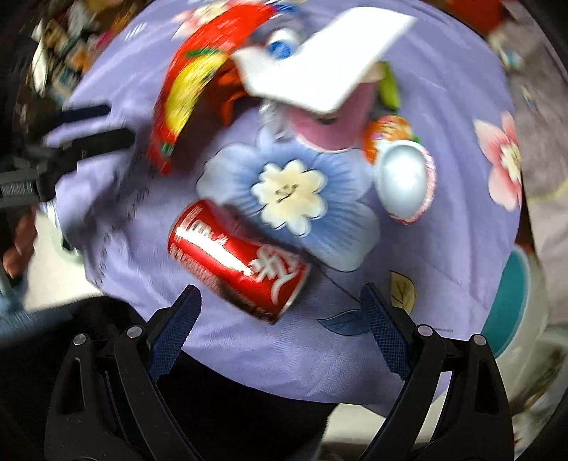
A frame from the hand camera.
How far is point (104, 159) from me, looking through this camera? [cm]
20.2 cm, roughly.
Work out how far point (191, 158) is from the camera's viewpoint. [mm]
196 mm.
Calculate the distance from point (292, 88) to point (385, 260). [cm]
The distance is about 15.2 cm.
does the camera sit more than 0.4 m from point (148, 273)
No
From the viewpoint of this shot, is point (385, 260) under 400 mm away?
Yes
